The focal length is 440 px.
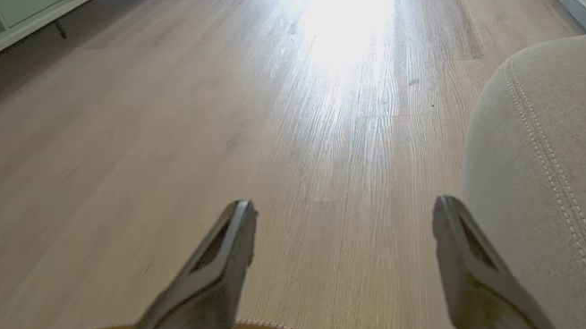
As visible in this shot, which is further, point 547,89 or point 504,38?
point 504,38

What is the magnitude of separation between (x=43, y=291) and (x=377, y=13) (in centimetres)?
127.7

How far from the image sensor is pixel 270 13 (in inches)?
67.33

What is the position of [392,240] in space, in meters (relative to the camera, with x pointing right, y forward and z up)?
(0.162, 0.718, -0.123)

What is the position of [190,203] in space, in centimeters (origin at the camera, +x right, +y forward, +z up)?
(-19.5, 88.7, -7.4)

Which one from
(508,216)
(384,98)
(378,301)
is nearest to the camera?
(508,216)

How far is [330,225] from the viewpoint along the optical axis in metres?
0.772

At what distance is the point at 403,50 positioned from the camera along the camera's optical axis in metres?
1.264

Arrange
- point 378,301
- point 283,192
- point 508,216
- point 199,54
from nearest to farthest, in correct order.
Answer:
point 508,216 < point 378,301 < point 283,192 < point 199,54

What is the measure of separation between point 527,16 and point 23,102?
155.2cm

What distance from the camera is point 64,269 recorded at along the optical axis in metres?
0.810

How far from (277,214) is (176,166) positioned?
296 millimetres

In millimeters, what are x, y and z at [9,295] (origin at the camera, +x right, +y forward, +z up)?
(-463, 784, -214)

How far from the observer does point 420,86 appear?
1086mm

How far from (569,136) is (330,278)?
43.9 centimetres

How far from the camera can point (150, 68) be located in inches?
56.98

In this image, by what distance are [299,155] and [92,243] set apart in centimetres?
41.9

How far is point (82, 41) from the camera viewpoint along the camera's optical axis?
1756 millimetres

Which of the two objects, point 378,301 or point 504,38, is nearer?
point 378,301

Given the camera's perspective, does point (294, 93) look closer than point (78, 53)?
Yes

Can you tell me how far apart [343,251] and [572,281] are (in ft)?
1.571

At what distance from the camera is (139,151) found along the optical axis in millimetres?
1069

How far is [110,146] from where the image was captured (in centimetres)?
110.9
